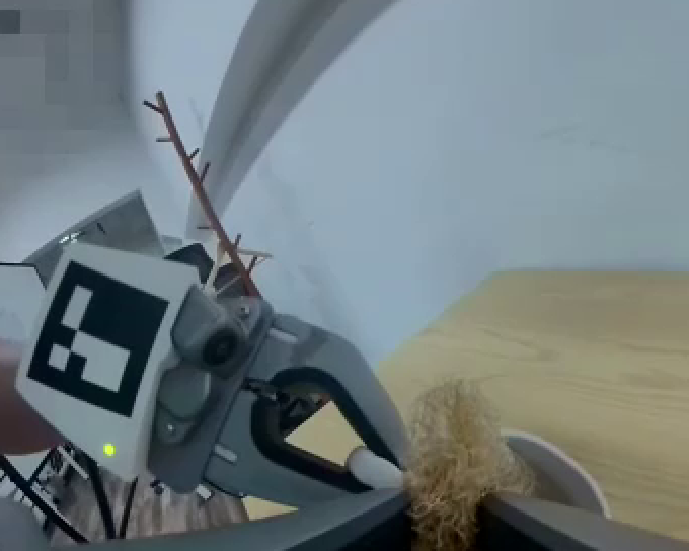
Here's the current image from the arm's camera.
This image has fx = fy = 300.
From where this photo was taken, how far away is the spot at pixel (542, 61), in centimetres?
It's 35.3 centimetres away.

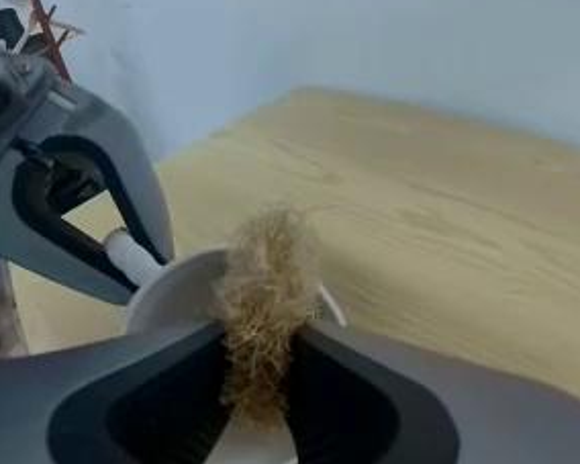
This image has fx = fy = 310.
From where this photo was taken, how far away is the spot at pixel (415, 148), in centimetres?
It's 38.3 centimetres away.

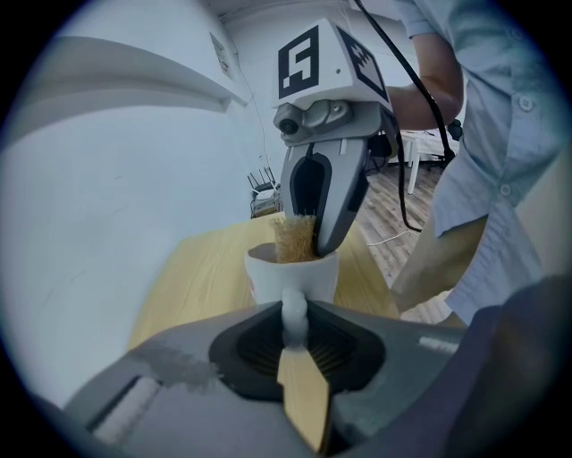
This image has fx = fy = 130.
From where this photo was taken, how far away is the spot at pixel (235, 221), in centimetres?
It's 100.8 centimetres away.

